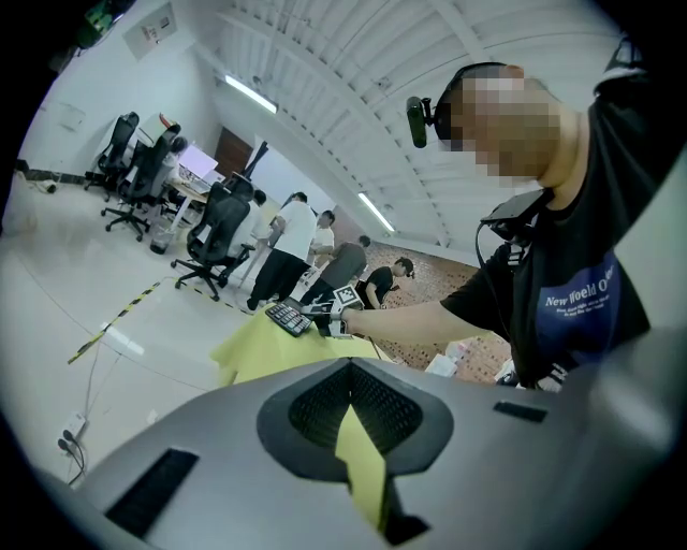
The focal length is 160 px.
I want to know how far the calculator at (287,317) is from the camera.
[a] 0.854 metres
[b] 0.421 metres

b

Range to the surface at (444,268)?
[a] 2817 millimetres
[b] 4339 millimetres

a

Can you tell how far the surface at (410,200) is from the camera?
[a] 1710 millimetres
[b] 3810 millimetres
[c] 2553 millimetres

c

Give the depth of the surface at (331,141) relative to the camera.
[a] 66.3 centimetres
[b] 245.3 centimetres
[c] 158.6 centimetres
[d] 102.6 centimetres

b

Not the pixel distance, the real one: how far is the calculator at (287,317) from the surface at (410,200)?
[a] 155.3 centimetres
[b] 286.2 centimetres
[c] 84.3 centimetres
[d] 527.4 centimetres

b

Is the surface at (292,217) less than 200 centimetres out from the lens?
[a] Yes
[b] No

a

